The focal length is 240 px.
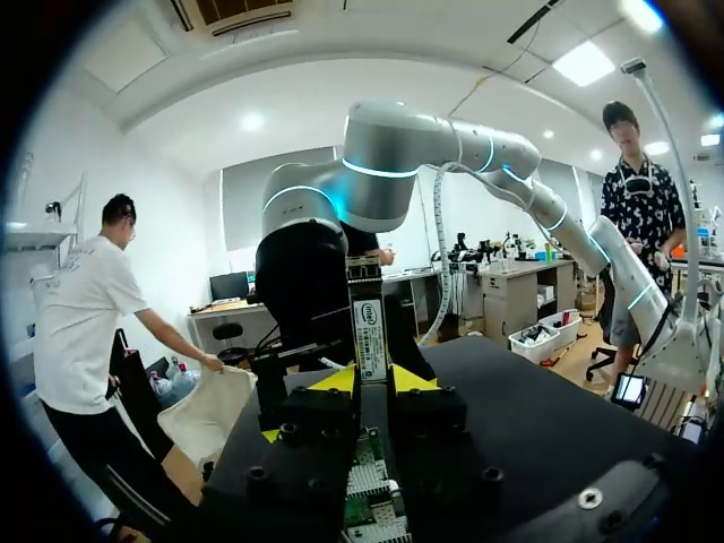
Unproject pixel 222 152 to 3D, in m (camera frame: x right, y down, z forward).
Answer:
(-1.849, -1.531, 2.195)

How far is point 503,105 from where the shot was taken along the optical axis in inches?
72.30

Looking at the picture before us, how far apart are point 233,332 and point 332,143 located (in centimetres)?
252.9

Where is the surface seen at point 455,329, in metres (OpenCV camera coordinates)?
(0.853, 0.548, 2.329)

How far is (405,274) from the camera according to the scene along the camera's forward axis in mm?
2667

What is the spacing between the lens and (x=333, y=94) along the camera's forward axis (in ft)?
5.619

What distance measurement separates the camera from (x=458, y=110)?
2.052m

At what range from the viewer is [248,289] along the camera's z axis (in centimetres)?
270.2

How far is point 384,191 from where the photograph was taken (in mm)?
279

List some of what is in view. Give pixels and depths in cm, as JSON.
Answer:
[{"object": "optical module", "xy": [368, 318], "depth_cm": 9.8}]

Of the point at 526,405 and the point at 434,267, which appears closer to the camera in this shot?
the point at 526,405

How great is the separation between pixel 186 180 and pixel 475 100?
3512 mm

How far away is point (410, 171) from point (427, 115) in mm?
80

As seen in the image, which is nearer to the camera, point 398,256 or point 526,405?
point 526,405

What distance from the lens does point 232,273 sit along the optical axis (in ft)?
8.826

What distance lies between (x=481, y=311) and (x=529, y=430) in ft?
6.796

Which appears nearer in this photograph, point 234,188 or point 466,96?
point 466,96

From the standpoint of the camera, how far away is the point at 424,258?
2.996 meters
